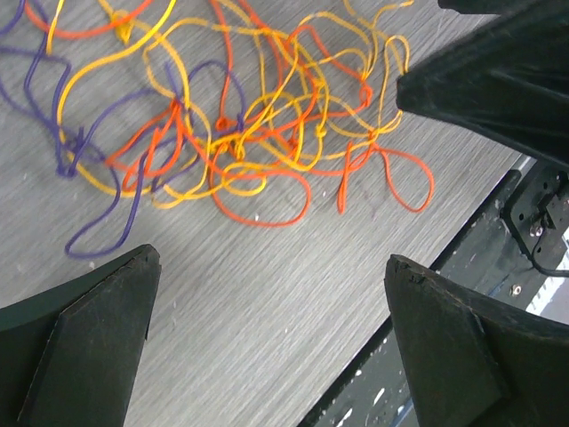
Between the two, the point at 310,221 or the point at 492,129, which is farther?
the point at 310,221

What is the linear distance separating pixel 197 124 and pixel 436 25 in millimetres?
196

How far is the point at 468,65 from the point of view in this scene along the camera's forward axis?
127mm

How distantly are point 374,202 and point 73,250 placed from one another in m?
0.192

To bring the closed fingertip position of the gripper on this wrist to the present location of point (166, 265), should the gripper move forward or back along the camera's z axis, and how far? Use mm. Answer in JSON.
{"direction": "forward", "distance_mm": 67}

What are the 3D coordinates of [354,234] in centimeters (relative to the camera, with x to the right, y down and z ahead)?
(4.8, 1.5, 26.9)

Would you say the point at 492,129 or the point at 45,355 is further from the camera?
the point at 492,129

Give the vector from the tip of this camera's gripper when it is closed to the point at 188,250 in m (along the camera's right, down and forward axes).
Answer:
(-0.050, 0.003, 0.071)

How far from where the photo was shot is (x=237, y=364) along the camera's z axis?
239 mm

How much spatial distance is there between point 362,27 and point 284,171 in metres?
0.112

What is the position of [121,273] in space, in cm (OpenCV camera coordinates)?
(-4.9, 1.8, 11.3)

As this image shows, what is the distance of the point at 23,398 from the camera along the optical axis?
0.225 feet

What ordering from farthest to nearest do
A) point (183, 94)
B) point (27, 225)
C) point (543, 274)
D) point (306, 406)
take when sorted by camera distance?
point (543, 274), point (306, 406), point (183, 94), point (27, 225)

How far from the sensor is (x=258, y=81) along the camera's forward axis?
0.230 meters

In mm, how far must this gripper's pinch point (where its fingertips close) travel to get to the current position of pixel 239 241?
87

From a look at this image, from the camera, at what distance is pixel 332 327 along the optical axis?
26.7 centimetres

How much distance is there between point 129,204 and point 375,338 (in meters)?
0.199

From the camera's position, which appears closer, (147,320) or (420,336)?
(420,336)

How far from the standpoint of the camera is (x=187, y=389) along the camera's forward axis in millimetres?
227

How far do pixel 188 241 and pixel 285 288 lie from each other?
2.81 inches

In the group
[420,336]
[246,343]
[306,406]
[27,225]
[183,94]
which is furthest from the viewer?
[306,406]

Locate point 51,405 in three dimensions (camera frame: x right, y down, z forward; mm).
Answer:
(-48, 39, 77)

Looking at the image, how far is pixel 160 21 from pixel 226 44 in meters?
0.037

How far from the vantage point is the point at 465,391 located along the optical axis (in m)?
0.086

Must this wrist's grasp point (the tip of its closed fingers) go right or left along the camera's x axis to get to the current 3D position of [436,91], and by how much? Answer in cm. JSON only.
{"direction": "right", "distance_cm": 6.0}

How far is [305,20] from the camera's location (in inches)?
9.43

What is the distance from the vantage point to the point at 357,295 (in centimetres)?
27.4
